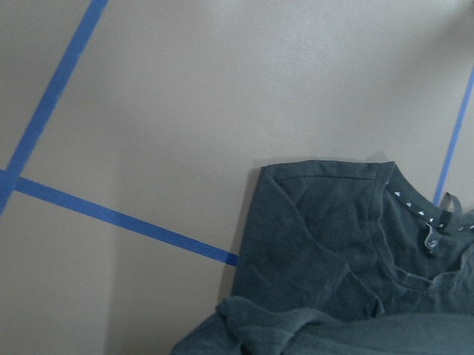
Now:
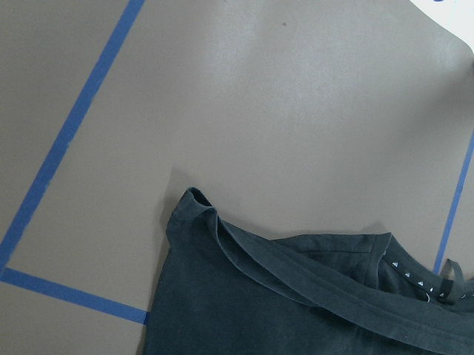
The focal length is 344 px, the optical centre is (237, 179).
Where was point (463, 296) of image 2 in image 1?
[460, 228]
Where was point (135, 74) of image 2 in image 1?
out of view
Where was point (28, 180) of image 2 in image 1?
[40, 90]
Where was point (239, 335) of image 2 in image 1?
[250, 253]
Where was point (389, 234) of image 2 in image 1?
[392, 162]
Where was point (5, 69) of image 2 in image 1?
out of view
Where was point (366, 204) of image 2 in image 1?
[370, 134]
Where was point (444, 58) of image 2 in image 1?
out of view
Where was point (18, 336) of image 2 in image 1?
[35, 246]
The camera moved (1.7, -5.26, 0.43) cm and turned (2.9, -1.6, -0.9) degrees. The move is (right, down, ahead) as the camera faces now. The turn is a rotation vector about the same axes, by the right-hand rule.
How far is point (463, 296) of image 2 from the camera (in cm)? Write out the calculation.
In image 1: (460, 228)
Lens distortion: small
Without the rotation = (460, 228) rotated by (-2.9, 1.6, 0.9) degrees = (475, 251)
Parallax in y = 251 - 296 = -45 px
Pixels from centre = 251 - 179 = 72 px
Depth = (focal length * move down - pixels from centre * move ahead) / parallax = (344 * (-5.26) - 72 * 0.43) / (-45) = (-1809.44 - 30.96) / (-45) = -1840.4 / (-45) = 40.9 cm
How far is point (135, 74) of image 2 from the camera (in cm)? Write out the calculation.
In image 1: out of view, so can't triangulate
Depth ~ 27.3 cm
